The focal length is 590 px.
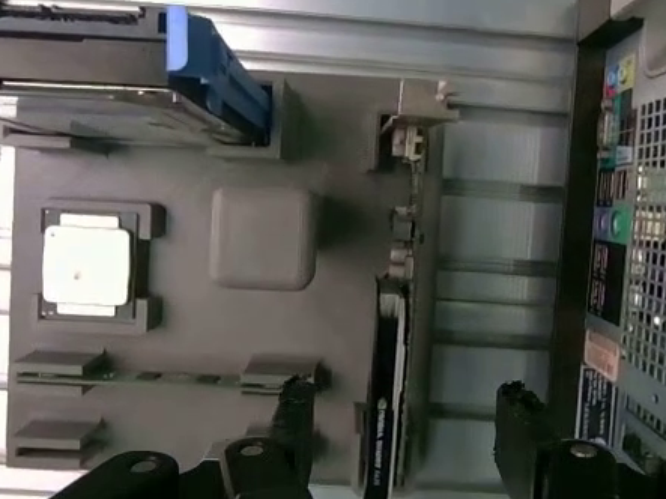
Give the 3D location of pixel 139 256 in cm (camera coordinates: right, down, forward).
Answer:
(-9.6, 0.3, 30.4)

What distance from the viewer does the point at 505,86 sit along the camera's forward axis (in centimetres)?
30.2

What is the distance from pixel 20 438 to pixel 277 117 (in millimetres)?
199

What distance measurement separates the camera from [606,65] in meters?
0.28

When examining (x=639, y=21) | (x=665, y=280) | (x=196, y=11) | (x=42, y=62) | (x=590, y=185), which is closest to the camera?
(x=42, y=62)

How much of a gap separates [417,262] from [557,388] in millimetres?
127

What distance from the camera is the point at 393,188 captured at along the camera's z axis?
30.4 cm

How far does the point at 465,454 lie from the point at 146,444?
16.8 centimetres

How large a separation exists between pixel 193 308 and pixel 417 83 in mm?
185

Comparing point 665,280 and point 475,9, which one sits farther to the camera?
point 475,9

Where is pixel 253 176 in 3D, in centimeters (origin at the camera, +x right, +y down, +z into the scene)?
(-4.0, -3.7, 30.4)

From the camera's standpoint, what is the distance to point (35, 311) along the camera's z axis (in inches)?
11.97

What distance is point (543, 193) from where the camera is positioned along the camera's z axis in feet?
1.00

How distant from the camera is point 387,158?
0.27 meters

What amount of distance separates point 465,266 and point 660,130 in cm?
12.0

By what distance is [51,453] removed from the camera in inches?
11.94

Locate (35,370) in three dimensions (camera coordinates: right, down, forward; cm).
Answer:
(-14.1, 5.7, 29.6)

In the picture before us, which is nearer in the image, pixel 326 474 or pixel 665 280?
pixel 665 280

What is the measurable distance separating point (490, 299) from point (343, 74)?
142 mm

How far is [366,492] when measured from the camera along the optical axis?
0.24 metres

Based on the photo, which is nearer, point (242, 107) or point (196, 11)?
point (242, 107)

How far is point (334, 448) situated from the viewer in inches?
12.48

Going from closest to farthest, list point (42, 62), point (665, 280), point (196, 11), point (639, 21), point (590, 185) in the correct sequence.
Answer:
point (42, 62)
point (665, 280)
point (639, 21)
point (590, 185)
point (196, 11)
